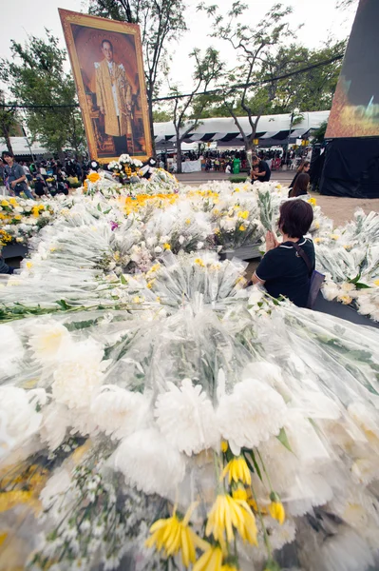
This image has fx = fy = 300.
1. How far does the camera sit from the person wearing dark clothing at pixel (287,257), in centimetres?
194.9 centimetres.
